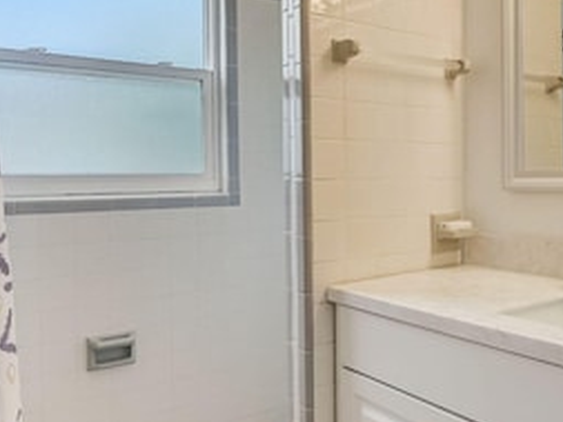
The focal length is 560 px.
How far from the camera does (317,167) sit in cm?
150

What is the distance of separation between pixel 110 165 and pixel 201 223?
397 millimetres

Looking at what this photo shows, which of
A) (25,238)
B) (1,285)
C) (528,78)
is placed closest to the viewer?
(1,285)

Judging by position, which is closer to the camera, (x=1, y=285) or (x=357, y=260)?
(x=1, y=285)

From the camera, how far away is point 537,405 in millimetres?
982

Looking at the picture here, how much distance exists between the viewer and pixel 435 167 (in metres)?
1.73

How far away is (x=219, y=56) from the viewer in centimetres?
229

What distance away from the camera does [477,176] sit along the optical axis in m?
1.74

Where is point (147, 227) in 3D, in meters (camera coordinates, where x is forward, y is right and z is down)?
(2.16, -0.47, 0.05)

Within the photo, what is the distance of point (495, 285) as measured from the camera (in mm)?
1453

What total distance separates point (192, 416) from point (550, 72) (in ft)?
5.93

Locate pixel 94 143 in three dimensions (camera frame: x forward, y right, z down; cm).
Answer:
(212, -65, -25)

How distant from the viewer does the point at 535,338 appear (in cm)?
97

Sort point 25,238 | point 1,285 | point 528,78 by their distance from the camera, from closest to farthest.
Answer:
point 1,285 → point 528,78 → point 25,238

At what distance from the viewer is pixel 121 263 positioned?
2114 millimetres

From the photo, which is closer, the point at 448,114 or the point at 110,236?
the point at 448,114

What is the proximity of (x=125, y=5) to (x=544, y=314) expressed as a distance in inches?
71.2

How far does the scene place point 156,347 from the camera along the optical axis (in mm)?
2198

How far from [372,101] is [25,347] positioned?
1379 millimetres

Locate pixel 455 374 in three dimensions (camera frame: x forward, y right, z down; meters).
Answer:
(1.15, 0.37, 0.34)

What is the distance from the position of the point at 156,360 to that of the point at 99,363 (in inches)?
8.2

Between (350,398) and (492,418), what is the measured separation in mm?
479

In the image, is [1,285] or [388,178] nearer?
[1,285]
